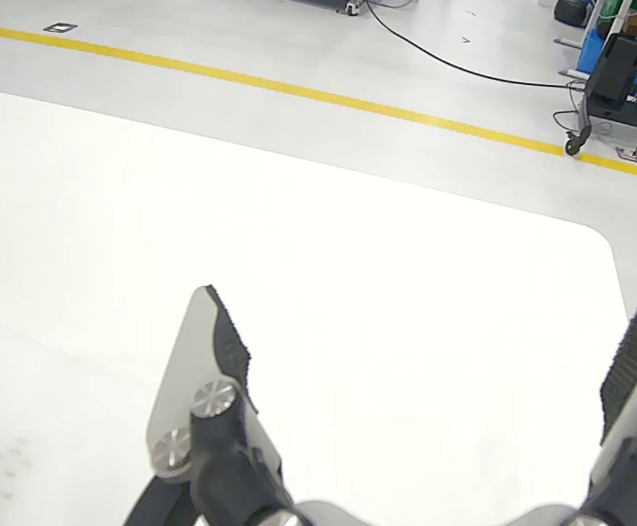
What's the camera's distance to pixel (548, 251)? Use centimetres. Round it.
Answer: 36 cm
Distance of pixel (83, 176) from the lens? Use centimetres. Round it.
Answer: 42 cm
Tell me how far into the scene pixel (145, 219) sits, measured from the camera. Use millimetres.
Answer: 385 mm
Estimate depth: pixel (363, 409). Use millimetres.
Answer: 268 mm
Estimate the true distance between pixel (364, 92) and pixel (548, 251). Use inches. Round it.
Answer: 72 in
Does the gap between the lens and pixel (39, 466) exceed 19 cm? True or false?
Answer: true
